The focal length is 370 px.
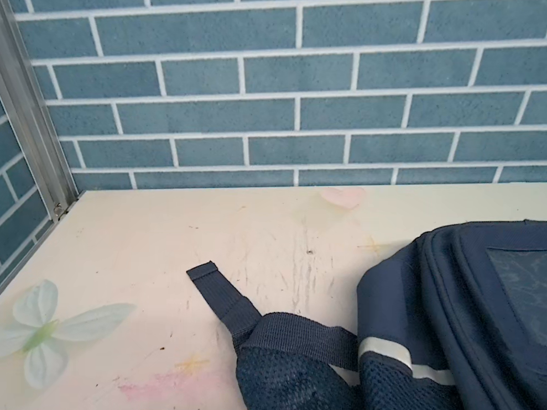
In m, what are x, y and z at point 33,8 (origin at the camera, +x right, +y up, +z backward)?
(-0.255, 0.192, -0.414)

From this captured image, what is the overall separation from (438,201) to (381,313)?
0.810ft

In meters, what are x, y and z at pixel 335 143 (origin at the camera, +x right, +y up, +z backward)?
(0.075, 0.066, -0.472)

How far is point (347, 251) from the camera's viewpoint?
35.4 cm

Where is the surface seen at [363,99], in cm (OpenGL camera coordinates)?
(10.2, 10.8, -44.8)

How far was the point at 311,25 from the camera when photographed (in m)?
0.41

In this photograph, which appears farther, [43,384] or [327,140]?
[327,140]

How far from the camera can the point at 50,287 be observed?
31.9cm

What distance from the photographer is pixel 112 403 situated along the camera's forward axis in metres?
0.22

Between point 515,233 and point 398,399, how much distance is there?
0.16 metres

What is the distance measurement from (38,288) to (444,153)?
467mm

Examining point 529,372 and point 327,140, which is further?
point 327,140

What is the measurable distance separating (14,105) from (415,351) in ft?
1.60

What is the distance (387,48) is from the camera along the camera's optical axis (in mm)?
424

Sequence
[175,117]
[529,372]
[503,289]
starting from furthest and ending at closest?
[175,117] > [503,289] > [529,372]

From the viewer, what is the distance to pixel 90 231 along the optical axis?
0.39m

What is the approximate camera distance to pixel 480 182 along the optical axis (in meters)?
0.49

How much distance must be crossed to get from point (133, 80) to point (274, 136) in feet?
0.57

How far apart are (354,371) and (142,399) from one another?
0.14m

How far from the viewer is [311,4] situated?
40.6 cm

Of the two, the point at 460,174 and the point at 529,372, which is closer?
the point at 529,372

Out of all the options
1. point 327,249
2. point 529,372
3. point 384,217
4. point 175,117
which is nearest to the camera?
point 529,372

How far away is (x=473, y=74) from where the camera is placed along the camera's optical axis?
43.5 centimetres
